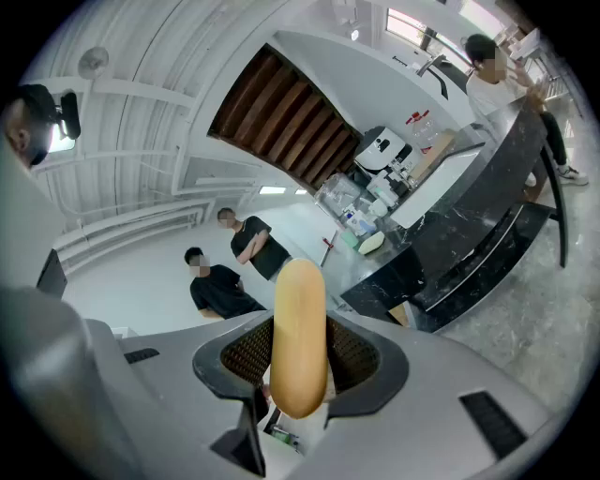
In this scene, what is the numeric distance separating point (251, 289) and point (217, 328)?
2.135m

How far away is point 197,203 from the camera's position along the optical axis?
1702 millimetres

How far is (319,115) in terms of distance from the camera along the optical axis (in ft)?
5.521

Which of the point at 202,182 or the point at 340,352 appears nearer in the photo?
the point at 340,352

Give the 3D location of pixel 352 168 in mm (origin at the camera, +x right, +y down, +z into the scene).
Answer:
(955, -1337, 2341)

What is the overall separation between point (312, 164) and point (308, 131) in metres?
0.614

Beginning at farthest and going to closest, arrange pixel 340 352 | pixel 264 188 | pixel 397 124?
1. pixel 264 188
2. pixel 397 124
3. pixel 340 352

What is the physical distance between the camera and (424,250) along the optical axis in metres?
0.289

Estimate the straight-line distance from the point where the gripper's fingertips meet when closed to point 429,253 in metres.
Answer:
0.379

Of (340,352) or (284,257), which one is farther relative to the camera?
(284,257)

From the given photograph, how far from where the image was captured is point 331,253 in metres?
4.051

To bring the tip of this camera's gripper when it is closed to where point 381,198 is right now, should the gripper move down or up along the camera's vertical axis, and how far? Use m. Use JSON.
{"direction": "up", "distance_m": 0.270}

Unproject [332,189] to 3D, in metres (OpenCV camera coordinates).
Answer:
(0.388, -0.632, 1.661)

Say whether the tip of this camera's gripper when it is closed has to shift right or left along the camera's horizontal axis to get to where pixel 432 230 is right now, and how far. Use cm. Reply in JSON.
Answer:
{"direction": "right", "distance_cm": 32.5}

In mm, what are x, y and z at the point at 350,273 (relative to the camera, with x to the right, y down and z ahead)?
(180, 117, 493)

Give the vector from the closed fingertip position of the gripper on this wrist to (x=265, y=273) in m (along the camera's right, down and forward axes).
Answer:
(-0.336, 0.262, 1.245)

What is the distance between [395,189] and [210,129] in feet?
6.626

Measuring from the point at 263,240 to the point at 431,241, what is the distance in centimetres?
125.2

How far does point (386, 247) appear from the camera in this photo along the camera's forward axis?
0.403 meters

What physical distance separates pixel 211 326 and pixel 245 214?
121.99 inches

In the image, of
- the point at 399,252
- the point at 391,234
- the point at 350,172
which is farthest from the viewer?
the point at 350,172

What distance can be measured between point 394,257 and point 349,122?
2.566 m

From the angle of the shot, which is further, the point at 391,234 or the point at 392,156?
the point at 392,156

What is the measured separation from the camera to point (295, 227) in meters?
3.784

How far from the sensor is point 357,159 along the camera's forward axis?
1.549 metres

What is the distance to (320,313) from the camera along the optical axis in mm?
92

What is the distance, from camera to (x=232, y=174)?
2.109 m
